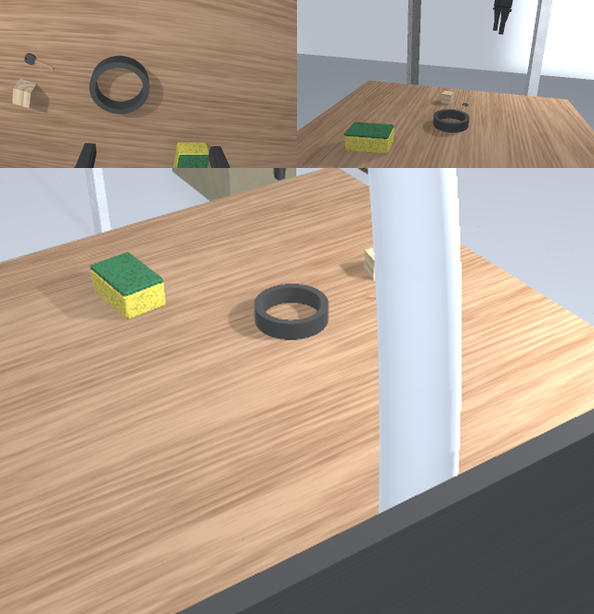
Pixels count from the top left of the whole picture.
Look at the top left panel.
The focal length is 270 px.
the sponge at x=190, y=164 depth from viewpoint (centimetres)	49.2
